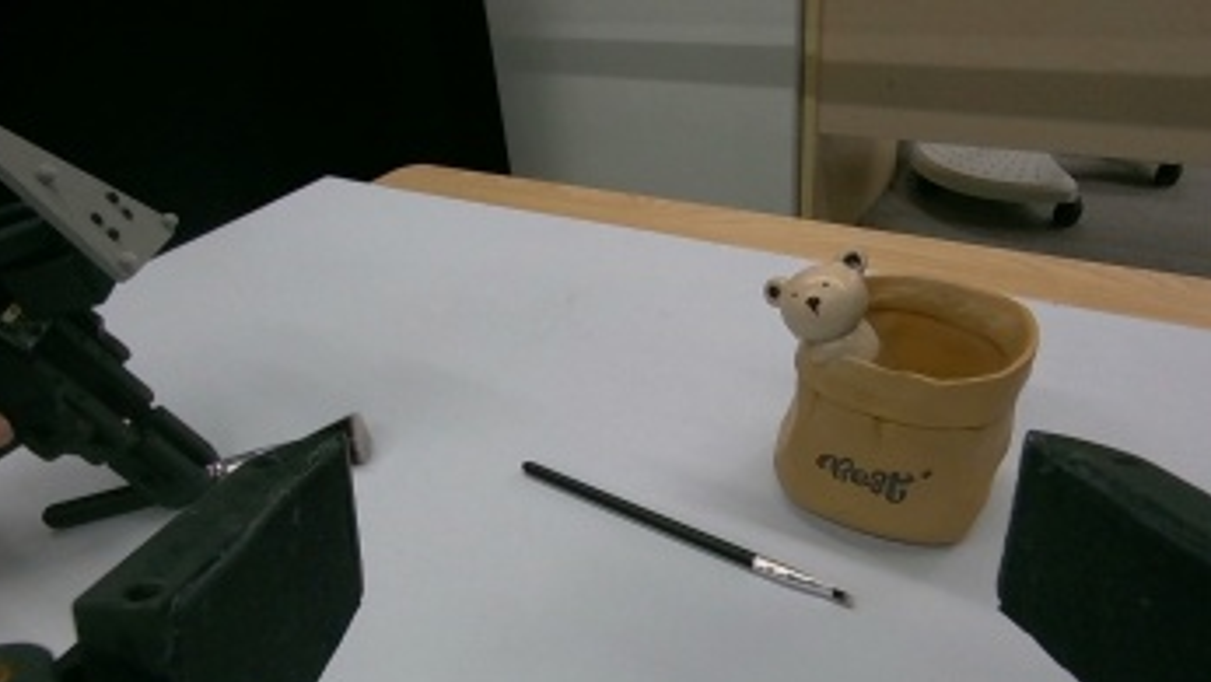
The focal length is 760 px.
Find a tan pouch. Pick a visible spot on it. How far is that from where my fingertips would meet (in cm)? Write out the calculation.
Where the fingertips would meet: pixel (670, 463), depth ≈ 11.2 cm
Tan pouch: pixel (901, 410), depth ≈ 24.4 cm
Forward = object depth − fingertip depth = 24.4 − 11.2 = 13.2 cm
Right of the fingertips ≈ 8.5 cm
Down from the fingertips ≈ -0.9 cm
Distance = √(forward² + right² + down²) = √(13.2² + 8.5² + (-0.9)²) = 15.7 cm
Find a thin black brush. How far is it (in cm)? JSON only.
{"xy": [684, 533], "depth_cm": 29.7}
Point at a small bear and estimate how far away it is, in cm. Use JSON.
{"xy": [824, 302], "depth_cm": 24.0}
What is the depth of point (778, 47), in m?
1.431
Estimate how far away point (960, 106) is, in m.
1.330
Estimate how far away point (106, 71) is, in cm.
119.4
